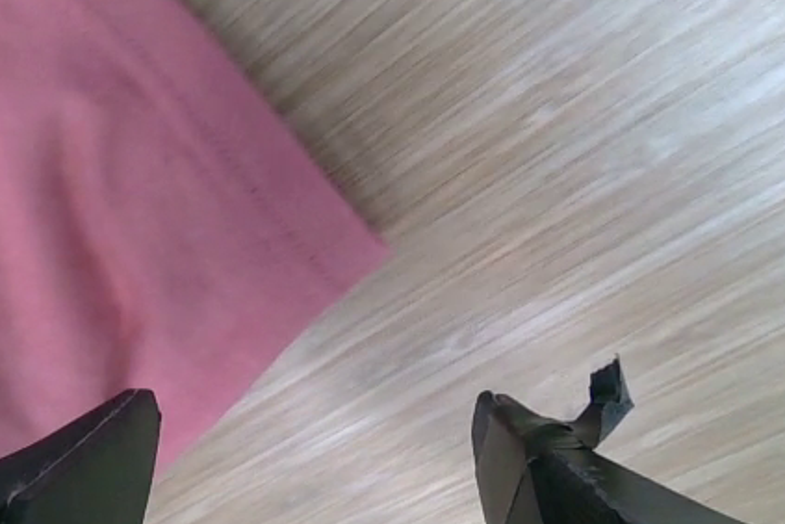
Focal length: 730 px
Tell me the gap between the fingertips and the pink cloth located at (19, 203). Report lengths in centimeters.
8.8
